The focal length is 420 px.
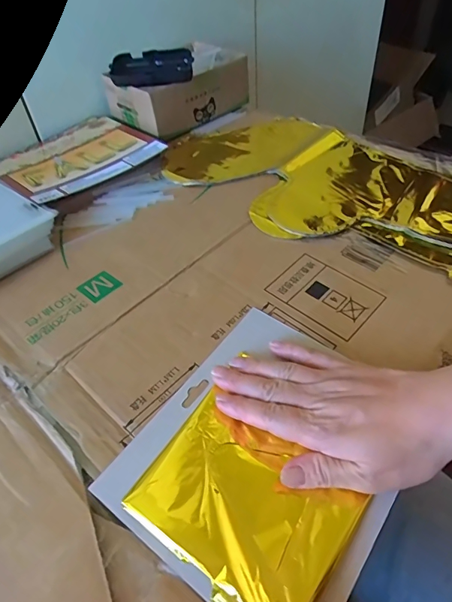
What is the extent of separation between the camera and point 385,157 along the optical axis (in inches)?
20.92

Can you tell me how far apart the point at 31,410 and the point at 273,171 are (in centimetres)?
38.0

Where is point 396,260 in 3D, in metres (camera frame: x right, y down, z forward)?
(0.166, -0.039, 0.411)

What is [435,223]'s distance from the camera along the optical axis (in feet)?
1.43

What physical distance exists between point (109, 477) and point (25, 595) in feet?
0.25

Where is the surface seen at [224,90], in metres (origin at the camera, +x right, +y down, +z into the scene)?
(-0.003, -0.316, 0.632)

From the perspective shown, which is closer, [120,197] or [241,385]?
[241,385]

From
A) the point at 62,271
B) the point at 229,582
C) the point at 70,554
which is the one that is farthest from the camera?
the point at 62,271

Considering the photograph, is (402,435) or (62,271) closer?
(402,435)

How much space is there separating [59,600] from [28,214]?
364 mm

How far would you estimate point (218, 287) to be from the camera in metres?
0.40

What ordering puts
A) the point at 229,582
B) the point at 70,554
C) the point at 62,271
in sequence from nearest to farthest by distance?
1. the point at 229,582
2. the point at 70,554
3. the point at 62,271

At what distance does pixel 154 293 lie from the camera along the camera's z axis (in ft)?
1.30

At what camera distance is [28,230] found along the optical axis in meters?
0.44

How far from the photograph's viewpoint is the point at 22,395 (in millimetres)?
333

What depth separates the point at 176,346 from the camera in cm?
35.6

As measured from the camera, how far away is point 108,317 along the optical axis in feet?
1.25

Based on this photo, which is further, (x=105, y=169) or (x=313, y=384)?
(x=105, y=169)

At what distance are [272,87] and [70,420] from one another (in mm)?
1243

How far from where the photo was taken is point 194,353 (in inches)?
13.80

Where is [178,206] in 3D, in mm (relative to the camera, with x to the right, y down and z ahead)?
(-56, -110, 494)

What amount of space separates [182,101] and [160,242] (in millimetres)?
269

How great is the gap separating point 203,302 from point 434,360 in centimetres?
19.9
